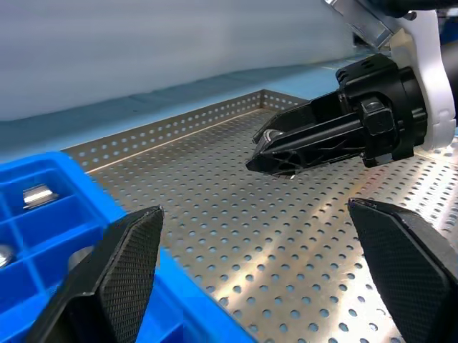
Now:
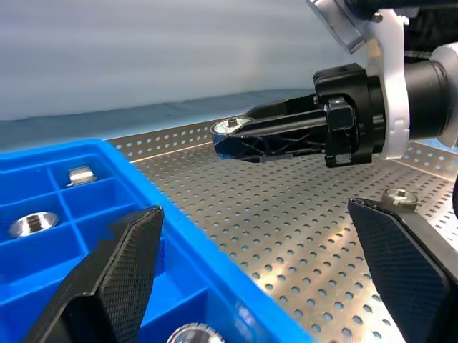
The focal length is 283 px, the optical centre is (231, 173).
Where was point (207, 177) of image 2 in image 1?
[181, 178]
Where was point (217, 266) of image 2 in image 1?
[191, 300]
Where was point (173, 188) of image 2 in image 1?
[146, 194]
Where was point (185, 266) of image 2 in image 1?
[159, 297]
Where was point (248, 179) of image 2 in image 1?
[224, 176]
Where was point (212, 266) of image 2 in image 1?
[185, 301]
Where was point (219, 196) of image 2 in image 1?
[194, 200]
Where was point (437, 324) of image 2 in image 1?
on the gripper
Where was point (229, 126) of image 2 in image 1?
moved
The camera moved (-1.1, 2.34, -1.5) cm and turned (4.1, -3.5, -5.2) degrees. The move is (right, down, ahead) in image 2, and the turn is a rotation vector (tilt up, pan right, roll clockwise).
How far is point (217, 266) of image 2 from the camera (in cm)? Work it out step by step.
Match in image 1: (191, 300)
Lens distortion: small
Without the rotation = (191, 300) rotated by (-4.1, 3.5, 5.2) degrees = (195, 320)
Disparity in y = 320 - 266 = 54 px
Pixels from centre = 320 - 173 = 147 px
Depth = (focal length * move down - pixels from centre * move ahead) / disparity = (283 * 2.34 - 147 * (-1.5)) / 54 = (662.22 - (-220.5)) / 54 = 882.72 / 54 = 16.3 cm
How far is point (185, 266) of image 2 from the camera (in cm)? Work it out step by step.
Match in image 1: (159, 297)
Lens distortion: small
Without the rotation = (159, 297) rotated by (-4.1, 3.5, 5.2) degrees = (163, 313)
Disparity in y = 313 - 266 = 47 px
Pixels from centre = 313 - 173 = 140 px
Depth = (focal length * move down - pixels from centre * move ahead) / disparity = (283 * 2.34 - 140 * (-1.5)) / 47 = (662.22 - (-210)) / 47 = 872.22 / 47 = 18.6 cm
